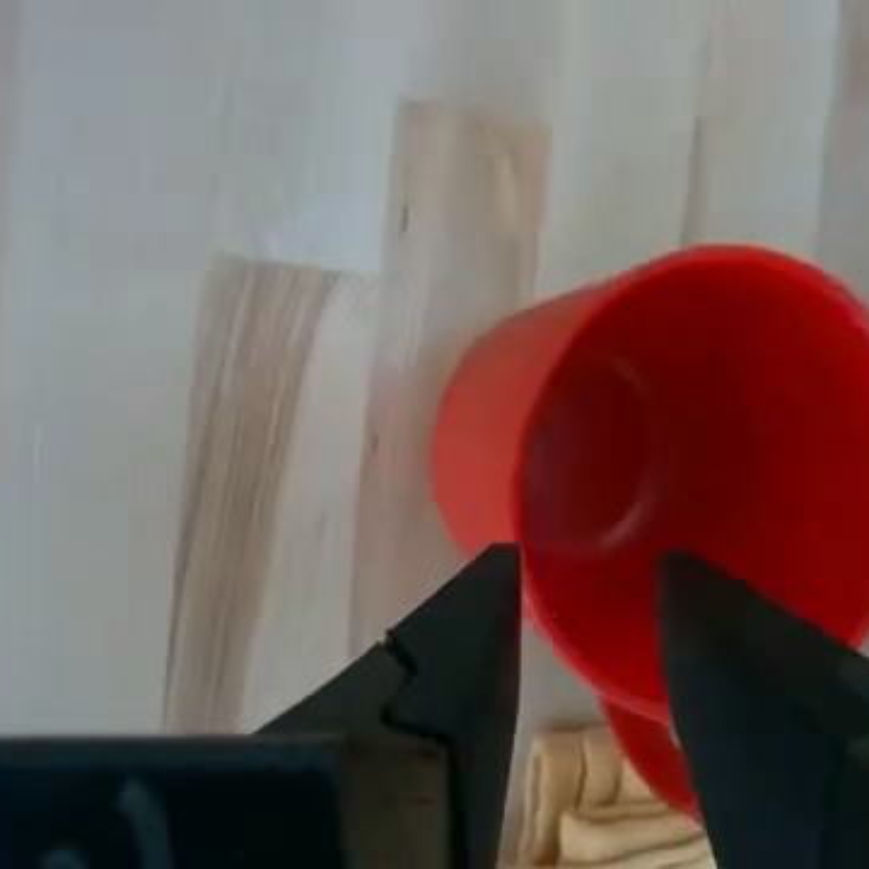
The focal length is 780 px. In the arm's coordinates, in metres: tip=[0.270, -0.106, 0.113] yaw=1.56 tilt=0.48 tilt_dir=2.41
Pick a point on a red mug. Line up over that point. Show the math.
Red mug: at (677, 411)
Where the gripper would land: (432, 517)
Gap right in the image ≈ 0.064 m
Gap up in the image ≈ 0.029 m
Image right, in the arm's axes = (cos(yaw), sin(yaw)) = (cos(1.56), sin(1.56)) = (0.011, 1.000)
Image up, in the arm's axes = (-sin(yaw), cos(yaw)) = (-1.000, 0.011)
Move = gap right × image right + gap up × image up = 0.064 × (0.011, 1.000) + 0.029 × (-1.000, 0.011) = (-0.028, 0.064) m
Goal = tip + move = (0.270, -0.106) + (-0.028, 0.064) = (0.242, -0.042) m
Distance to move = √((-0.028)² + 0.064²) = 0.070 m
Already lined up (within 0.02 m)? 0.070 ≥ 0.02, so no
